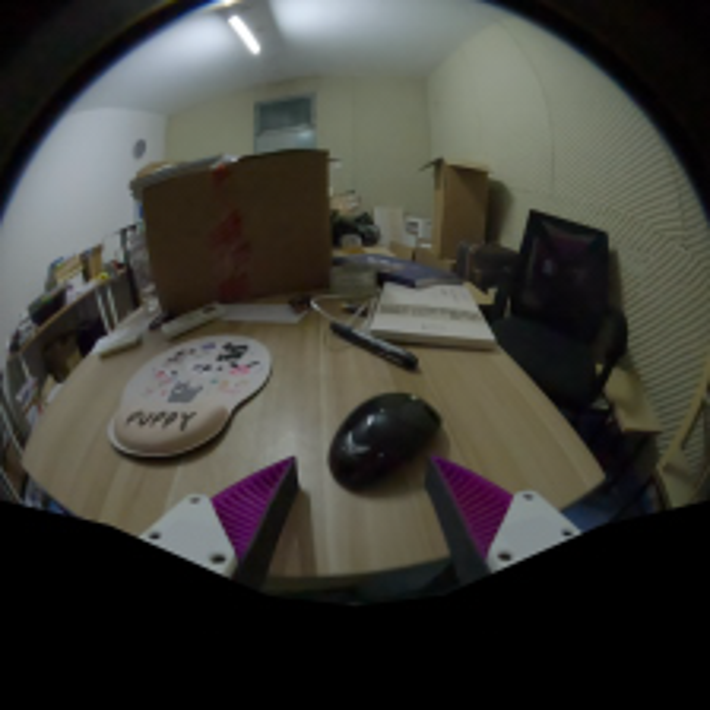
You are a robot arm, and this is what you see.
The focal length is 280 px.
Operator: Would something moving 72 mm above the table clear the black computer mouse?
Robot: Yes.
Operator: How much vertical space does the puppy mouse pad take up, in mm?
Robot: About 23 mm.
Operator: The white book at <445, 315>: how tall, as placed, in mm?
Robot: About 19 mm.
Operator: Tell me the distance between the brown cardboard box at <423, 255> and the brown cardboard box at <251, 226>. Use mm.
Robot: About 2098 mm.
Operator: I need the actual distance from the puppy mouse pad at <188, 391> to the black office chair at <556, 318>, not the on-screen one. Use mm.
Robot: About 1348 mm.
